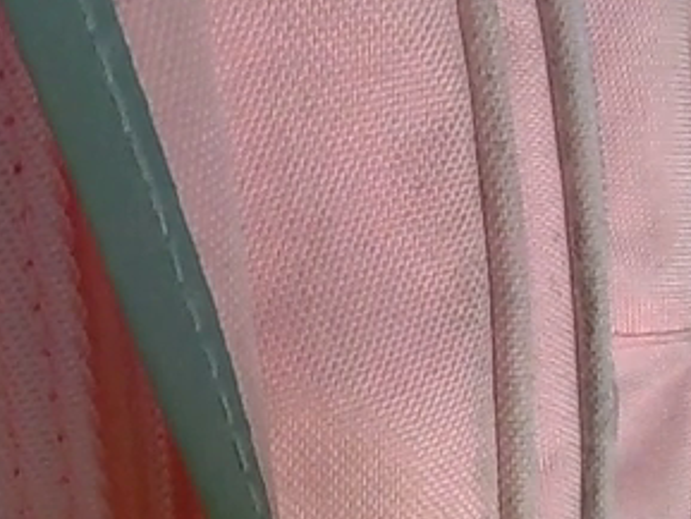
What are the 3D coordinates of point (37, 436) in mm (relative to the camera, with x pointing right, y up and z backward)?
(-28, -16, -83)

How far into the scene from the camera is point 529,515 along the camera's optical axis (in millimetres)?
121

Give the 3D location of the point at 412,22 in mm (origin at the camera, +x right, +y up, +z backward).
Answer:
(7, 24, -97)

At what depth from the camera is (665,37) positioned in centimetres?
13.8

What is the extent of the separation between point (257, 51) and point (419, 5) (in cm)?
1.9

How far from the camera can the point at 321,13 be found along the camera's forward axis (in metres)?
0.091

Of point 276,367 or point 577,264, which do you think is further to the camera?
point 577,264

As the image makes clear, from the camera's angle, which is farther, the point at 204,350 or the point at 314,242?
the point at 314,242

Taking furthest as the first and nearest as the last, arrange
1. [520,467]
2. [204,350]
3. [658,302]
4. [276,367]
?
[658,302] > [520,467] > [276,367] > [204,350]

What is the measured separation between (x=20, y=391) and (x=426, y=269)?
0.145 ft

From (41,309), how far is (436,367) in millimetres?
44

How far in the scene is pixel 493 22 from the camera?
0.104 m

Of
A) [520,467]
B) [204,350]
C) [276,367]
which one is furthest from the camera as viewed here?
[520,467]

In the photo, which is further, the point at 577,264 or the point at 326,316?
the point at 577,264

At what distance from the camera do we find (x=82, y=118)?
0.222 ft

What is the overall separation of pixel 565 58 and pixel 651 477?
0.072 meters

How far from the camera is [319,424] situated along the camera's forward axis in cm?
9.8

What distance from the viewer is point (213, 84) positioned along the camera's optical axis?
0.083 meters

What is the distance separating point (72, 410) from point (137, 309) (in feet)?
0.060

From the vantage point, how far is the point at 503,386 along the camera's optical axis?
11.3cm

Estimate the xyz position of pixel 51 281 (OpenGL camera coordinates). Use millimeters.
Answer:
(-26, -2, -80)

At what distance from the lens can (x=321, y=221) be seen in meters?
0.094
